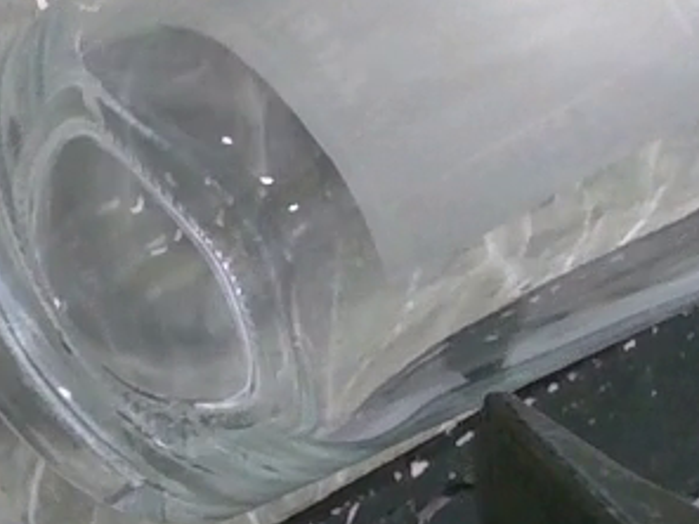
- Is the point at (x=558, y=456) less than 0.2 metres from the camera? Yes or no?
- Yes.
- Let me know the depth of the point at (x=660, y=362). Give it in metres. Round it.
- Around 0.32 metres.
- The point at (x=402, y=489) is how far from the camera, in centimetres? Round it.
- Around 27 centimetres.
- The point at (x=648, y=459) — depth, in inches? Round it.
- Around 13 inches.
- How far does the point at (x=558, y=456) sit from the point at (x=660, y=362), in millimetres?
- Around 213 millimetres.
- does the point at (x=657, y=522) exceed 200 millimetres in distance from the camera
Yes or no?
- No.
